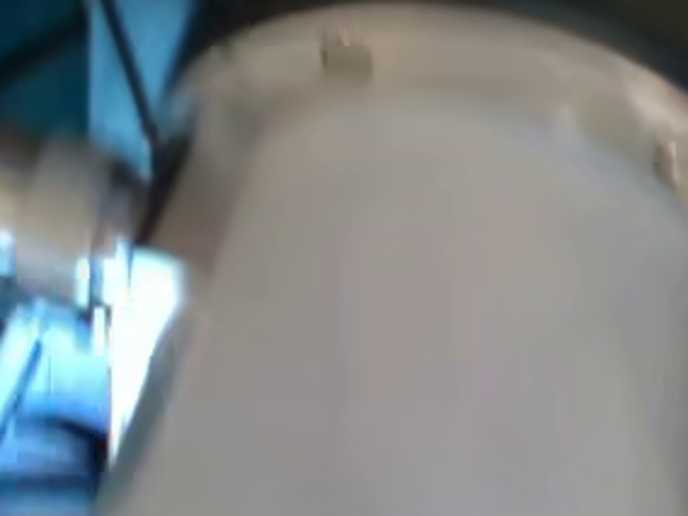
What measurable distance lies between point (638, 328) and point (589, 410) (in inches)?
0.73

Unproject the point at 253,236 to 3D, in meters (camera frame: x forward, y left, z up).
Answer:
(0.217, 0.013, 0.003)

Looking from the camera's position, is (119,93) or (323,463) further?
(119,93)

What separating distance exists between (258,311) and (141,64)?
2.78 inches

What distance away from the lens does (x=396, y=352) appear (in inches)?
7.67

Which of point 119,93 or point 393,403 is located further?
point 119,93

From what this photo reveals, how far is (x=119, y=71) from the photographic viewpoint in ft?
0.854

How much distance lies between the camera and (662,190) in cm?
22.8

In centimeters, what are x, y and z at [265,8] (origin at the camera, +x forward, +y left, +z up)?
(22.8, 1.2, 3.9)

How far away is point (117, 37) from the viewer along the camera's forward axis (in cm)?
25.1

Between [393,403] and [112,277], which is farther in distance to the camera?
[112,277]

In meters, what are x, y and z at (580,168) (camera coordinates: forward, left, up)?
(0.219, -0.035, 0.013)

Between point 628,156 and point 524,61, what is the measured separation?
2.2cm

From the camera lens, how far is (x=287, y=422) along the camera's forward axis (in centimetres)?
19.1

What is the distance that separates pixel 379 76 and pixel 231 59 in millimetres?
25

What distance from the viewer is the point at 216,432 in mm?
194

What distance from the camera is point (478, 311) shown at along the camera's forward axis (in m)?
0.200

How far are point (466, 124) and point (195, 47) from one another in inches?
2.01

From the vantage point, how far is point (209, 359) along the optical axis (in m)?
0.204

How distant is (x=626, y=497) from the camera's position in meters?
0.195
